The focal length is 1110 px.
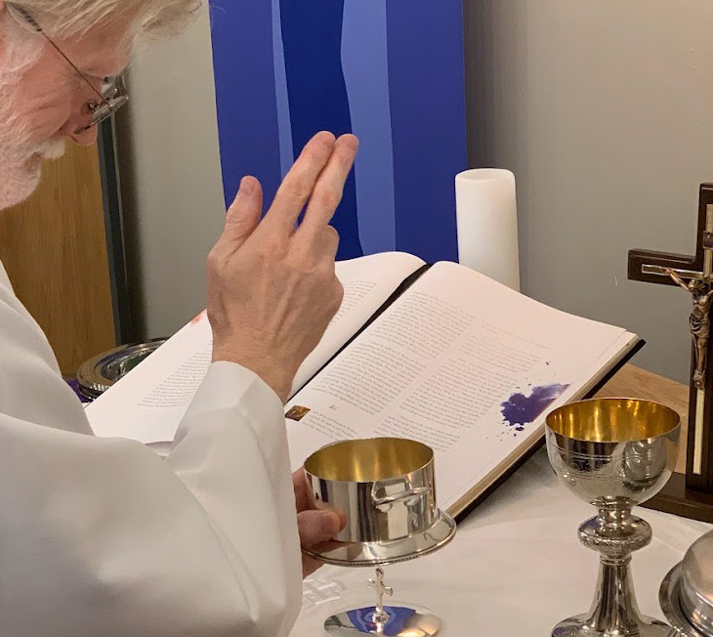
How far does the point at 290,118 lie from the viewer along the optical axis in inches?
91.7

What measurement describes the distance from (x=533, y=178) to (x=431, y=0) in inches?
15.8

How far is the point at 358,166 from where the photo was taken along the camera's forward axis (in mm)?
2205

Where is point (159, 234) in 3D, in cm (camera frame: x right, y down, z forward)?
(-55, -24, 313)

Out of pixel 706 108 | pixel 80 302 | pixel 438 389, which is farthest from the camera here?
pixel 80 302

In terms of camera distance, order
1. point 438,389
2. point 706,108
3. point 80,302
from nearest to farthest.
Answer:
point 438,389, point 706,108, point 80,302

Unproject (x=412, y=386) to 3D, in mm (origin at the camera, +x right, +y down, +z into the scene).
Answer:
(57, 68, 1118)

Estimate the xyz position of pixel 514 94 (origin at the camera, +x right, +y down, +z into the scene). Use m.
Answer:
(0.31, -0.44, 2.17)

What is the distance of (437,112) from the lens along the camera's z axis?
2.11m

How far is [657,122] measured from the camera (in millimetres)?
1937

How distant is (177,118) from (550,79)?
123 cm

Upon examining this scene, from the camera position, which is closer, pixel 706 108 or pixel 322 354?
pixel 322 354

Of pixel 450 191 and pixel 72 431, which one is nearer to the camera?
pixel 72 431

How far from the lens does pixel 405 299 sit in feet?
4.01

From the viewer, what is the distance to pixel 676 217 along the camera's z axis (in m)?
1.95

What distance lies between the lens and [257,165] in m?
2.42

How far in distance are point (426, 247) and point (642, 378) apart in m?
0.91

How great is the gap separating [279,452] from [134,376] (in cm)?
51

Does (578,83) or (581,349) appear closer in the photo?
(581,349)

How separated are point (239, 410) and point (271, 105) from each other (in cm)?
164

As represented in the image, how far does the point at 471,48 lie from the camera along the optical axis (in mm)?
2223

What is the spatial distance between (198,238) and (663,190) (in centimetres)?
145

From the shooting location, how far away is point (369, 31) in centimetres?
212
